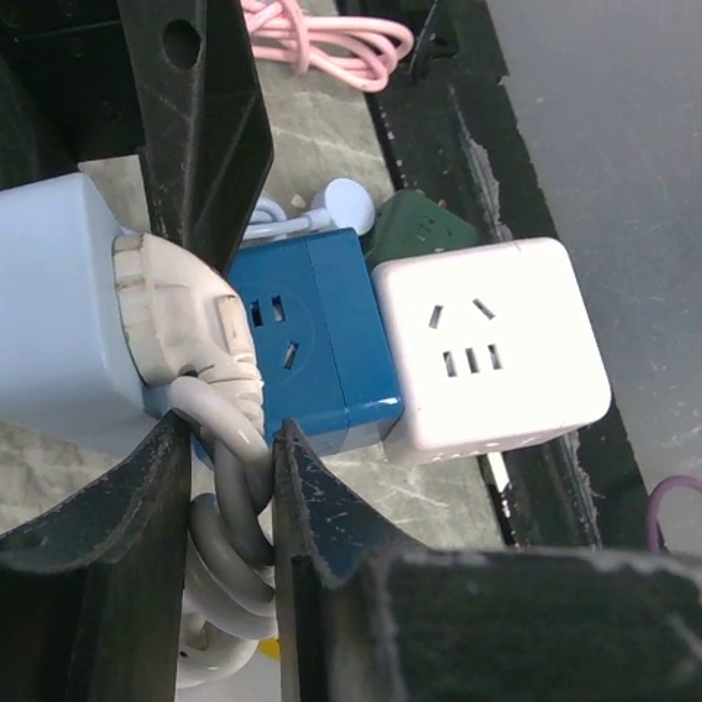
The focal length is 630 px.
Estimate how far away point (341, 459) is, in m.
0.381
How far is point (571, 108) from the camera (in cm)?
50.0
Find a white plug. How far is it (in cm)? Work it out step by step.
Location: (503, 380)
Edge pixels: (395, 363), (592, 333)
Apparent span = sqrt((592 - 395)^2 + (363 - 333)^2) = 199 px
Actual span: about 5.4 cm
Depth = focal length * actual span / apparent span = 630 * 5.4 / 199 = 17.1 cm
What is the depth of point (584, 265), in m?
0.469
